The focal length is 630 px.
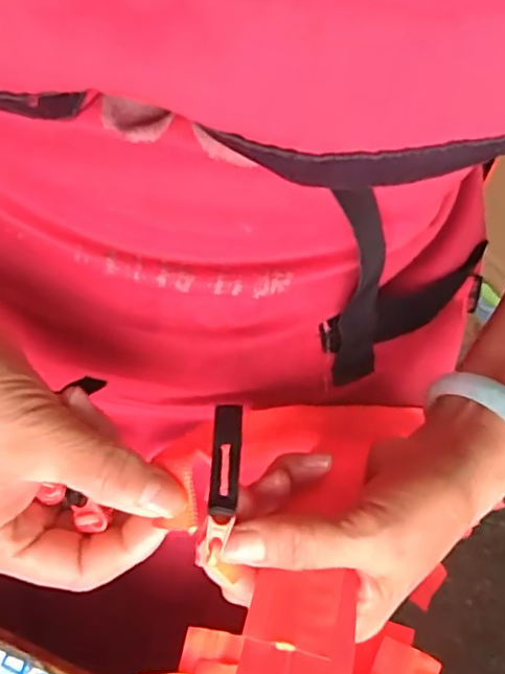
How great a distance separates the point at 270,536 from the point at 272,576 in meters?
0.019

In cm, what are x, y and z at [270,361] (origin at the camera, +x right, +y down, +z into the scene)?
(0.9, 1.4, 32.7)

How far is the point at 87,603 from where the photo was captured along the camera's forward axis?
44.6cm

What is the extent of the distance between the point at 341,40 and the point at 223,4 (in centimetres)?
3.3

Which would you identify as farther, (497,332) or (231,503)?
(497,332)

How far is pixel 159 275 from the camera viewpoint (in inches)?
11.13

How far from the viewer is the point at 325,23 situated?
181mm

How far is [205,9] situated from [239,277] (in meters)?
0.128

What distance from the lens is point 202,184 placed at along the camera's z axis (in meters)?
0.264

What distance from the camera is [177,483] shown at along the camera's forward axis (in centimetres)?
23.6

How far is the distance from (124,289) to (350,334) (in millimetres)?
112

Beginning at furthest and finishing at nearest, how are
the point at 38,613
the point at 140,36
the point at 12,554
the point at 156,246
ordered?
the point at 38,613 > the point at 156,246 > the point at 12,554 > the point at 140,36

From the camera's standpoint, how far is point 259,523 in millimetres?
234

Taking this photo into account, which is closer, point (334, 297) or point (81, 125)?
point (81, 125)

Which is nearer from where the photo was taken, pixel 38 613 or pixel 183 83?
pixel 183 83

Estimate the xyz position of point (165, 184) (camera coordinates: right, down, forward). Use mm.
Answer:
(-34, -58, 263)

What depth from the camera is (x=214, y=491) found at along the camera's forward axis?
23.7cm

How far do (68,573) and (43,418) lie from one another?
0.058 meters

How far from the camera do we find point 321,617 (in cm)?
21.7

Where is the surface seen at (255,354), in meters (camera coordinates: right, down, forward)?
(0.002, 0.011, 0.323)

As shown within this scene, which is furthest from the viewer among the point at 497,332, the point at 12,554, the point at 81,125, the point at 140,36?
the point at 497,332

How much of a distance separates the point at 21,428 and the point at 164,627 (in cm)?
29.2

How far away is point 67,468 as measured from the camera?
218mm
